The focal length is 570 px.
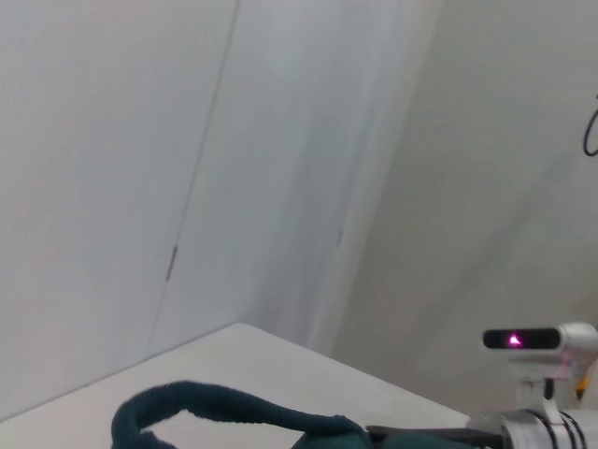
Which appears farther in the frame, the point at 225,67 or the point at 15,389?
the point at 225,67

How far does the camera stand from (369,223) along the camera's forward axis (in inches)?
59.52

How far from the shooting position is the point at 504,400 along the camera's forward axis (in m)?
1.467

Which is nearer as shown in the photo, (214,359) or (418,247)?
(214,359)

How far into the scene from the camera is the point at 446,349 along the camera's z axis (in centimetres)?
150.7

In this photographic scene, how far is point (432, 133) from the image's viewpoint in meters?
1.493

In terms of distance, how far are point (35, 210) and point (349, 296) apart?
1.212 meters

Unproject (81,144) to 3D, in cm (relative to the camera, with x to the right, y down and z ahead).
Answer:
(-16.9, -6.6, 46.0)

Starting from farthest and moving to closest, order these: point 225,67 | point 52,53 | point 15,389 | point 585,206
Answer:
1. point 585,206
2. point 225,67
3. point 15,389
4. point 52,53

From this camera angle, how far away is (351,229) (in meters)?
1.363

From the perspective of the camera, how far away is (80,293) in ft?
1.725

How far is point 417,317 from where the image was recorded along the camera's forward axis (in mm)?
1527

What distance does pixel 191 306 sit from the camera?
74.0 cm

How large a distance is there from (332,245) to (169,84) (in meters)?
0.769

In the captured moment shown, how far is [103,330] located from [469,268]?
1109 millimetres

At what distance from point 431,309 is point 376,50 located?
74.6cm

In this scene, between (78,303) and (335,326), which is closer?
(78,303)

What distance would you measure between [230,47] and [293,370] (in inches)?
17.81

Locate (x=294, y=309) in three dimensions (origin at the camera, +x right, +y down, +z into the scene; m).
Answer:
(0.003, 0.167, 1.162)

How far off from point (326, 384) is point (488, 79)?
0.983m

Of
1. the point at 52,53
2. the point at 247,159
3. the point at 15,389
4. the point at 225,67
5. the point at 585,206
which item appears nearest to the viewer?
the point at 52,53

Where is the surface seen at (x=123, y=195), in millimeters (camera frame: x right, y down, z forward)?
(-157, -29, 531)

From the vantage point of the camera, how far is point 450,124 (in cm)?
147.7
